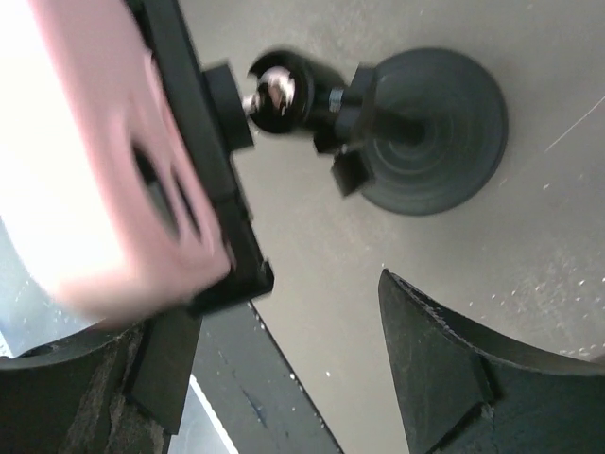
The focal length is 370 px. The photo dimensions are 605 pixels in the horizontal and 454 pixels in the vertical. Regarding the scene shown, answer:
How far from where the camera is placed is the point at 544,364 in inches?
2.50

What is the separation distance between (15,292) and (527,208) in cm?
65.9

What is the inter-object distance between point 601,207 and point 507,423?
221 mm

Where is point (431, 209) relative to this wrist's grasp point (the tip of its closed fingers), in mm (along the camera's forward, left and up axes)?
(111, -95, 35)

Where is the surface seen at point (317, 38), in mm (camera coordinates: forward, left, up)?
(283, -11, 147)

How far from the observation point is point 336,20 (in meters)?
0.27

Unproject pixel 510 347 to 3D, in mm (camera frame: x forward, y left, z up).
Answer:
(78, -44, -25)

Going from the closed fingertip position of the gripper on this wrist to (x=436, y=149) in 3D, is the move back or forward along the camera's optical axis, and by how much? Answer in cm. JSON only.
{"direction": "forward", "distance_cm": 9.6}

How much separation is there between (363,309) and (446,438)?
22.0 cm

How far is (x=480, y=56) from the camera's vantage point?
236mm

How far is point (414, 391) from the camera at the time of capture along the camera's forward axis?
105 millimetres

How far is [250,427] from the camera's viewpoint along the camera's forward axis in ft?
1.22

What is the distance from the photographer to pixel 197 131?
10.0cm

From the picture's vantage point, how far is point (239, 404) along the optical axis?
37.4 centimetres

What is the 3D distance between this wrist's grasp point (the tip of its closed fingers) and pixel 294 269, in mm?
177

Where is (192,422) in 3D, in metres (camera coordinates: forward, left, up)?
(0.414, 0.124, -0.217)

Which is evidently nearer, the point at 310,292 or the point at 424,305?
the point at 424,305

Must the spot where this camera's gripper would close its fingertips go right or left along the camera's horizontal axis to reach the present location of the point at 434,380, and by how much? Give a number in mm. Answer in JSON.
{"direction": "right", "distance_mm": 36}

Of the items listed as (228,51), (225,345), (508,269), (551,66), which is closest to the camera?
(551,66)

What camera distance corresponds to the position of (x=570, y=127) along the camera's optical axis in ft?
0.72

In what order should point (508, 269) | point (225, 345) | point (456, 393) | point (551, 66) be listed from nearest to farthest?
point (456, 393), point (551, 66), point (508, 269), point (225, 345)

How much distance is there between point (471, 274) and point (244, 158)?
20.8 cm

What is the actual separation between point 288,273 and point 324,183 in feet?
0.29

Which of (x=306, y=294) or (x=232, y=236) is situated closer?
(x=232, y=236)

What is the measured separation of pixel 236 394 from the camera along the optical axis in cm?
37.4

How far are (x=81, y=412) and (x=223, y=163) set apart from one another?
65 millimetres

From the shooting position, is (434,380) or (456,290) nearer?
(434,380)
